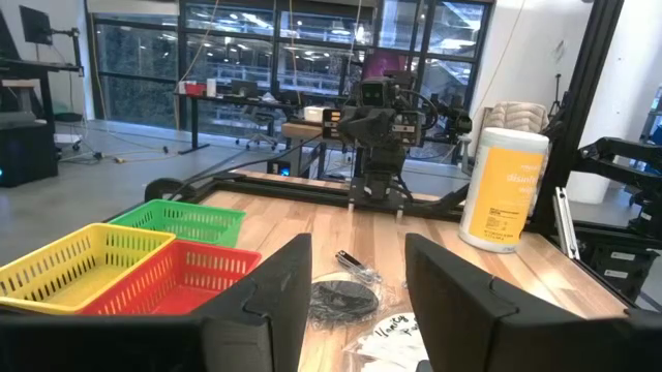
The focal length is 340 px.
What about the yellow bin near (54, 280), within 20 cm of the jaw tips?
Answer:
No
